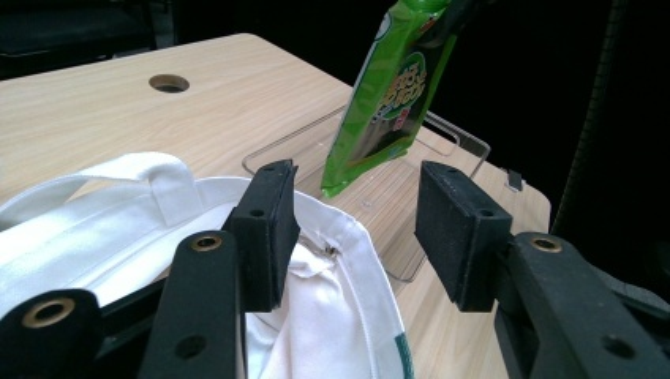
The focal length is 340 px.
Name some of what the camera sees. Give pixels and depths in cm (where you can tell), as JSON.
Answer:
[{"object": "tray", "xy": [441, 135]}, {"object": "tabletop", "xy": [95, 111], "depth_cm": 37.7}, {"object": "green snack packet", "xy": [387, 95], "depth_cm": 21.8}]

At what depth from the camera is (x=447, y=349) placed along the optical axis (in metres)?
0.287

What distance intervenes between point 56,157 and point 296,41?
892mm

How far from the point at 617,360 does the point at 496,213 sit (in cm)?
3.7

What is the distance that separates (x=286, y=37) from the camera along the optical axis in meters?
1.099

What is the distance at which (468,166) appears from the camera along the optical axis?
0.504 meters

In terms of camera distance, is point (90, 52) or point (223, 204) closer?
point (223, 204)

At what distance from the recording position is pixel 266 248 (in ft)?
0.263

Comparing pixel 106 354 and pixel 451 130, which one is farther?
pixel 451 130

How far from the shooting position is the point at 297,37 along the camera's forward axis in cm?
107.1

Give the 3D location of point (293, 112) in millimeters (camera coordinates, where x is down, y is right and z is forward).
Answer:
(-109, -60, 488)

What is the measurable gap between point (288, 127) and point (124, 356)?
41.5 cm

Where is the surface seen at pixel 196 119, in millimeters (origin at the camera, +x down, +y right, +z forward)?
(-86, -168, 416)

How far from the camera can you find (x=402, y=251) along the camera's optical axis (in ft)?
1.160

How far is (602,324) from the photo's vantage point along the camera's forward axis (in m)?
0.054

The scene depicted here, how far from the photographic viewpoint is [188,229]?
0.222m

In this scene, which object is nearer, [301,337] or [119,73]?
[301,337]

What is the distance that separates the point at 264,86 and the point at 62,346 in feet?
1.662
